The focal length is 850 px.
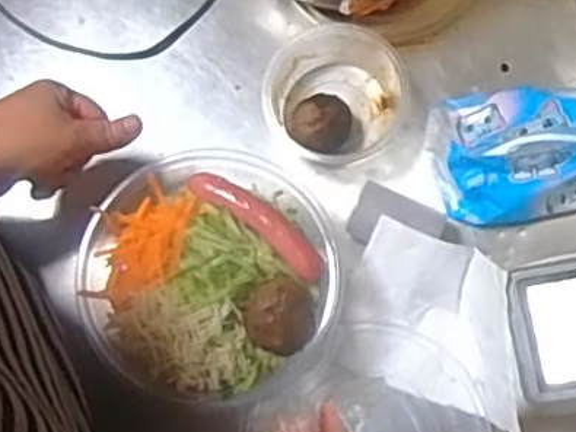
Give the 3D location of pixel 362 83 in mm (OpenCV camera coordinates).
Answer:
(57, -102, 653)

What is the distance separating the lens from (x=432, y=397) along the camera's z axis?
0.592 m

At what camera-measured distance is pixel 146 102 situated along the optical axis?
66.4 cm

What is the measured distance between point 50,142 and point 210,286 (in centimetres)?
13.3

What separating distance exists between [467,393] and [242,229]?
0.197 meters

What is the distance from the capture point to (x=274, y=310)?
1.707 feet

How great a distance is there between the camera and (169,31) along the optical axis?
0.674 meters

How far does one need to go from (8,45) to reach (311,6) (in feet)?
0.792

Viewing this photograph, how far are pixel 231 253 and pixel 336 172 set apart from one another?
0.437 feet

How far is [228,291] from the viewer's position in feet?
1.768

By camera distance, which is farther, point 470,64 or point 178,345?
point 470,64

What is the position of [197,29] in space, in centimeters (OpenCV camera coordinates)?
(-7.1, -14.7, 67.3)

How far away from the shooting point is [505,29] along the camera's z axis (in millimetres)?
655

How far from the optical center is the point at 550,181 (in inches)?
22.98

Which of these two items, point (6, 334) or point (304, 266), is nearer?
point (6, 334)

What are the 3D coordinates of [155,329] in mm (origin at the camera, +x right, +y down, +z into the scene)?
(-85, 72, 542)

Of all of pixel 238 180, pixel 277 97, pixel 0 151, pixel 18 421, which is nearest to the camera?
pixel 18 421

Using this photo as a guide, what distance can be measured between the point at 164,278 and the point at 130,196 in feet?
0.213

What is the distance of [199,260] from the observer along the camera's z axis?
547mm

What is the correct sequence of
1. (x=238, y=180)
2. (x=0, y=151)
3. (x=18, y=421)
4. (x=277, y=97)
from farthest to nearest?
1. (x=277, y=97)
2. (x=238, y=180)
3. (x=0, y=151)
4. (x=18, y=421)

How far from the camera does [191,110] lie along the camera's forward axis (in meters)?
0.661

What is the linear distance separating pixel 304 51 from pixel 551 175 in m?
0.205

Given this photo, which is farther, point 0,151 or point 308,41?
point 308,41
